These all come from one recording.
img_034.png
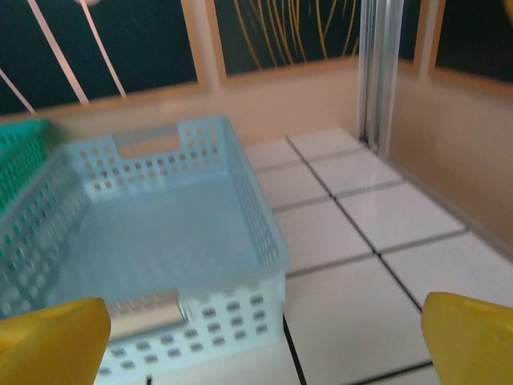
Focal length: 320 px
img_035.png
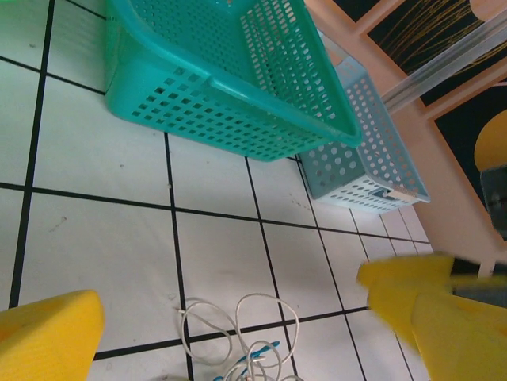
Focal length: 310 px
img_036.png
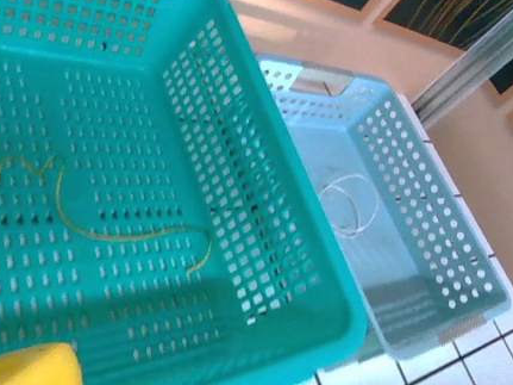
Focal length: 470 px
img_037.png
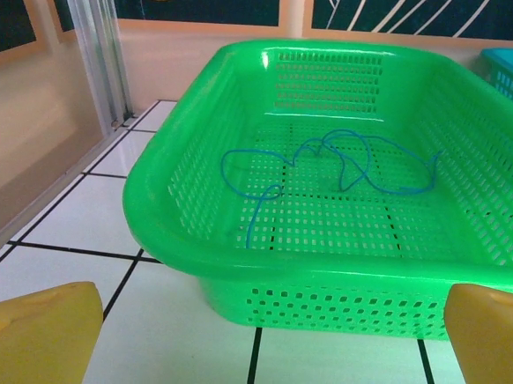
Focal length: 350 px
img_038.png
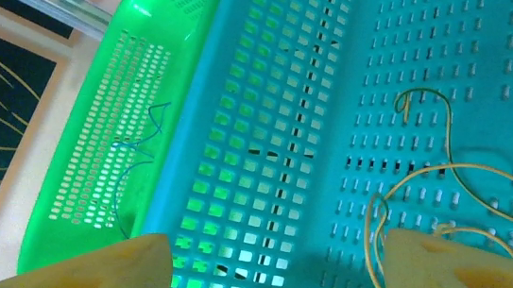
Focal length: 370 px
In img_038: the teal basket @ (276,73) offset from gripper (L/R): 3 millimetres to the right.
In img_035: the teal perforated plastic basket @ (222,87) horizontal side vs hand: Left.
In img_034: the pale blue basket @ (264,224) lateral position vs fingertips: 3 millimetres to the right.
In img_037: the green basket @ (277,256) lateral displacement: 3 millimetres to the right.
